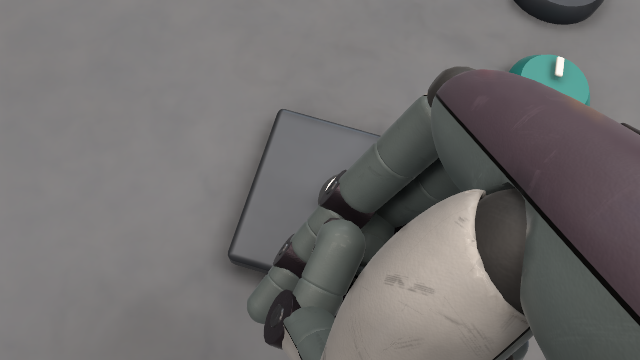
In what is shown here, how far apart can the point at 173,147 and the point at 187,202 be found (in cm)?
4.6

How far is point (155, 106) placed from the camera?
1.253 feet

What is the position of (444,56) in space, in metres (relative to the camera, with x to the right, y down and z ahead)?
(0.106, -0.106, 0.417)

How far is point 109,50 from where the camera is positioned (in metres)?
0.40

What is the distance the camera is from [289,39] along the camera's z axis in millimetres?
413

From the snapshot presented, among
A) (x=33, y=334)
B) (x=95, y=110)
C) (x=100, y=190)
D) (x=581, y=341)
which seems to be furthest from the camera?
(x=95, y=110)

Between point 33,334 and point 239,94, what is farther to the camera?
point 239,94

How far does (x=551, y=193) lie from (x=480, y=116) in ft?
0.10

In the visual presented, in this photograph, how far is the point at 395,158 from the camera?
0.14 meters

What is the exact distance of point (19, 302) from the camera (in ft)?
1.06

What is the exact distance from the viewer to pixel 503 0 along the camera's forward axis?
17.44 inches

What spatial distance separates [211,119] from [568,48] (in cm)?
31.4

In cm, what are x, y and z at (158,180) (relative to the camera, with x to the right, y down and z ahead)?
(-11.9, 0.0, 36.0)

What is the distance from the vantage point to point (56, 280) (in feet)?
1.08

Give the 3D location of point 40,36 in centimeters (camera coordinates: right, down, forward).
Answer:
(-22.8, -11.7, 39.8)

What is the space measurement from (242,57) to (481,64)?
0.20 metres

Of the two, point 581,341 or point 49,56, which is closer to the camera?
point 581,341

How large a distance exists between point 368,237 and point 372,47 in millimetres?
284

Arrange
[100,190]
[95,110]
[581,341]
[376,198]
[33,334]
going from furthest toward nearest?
[95,110], [100,190], [33,334], [376,198], [581,341]

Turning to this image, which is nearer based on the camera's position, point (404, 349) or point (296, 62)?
point (404, 349)

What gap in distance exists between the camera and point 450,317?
82 millimetres

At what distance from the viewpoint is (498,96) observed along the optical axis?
0.333ft

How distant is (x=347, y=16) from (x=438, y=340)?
1.253 feet
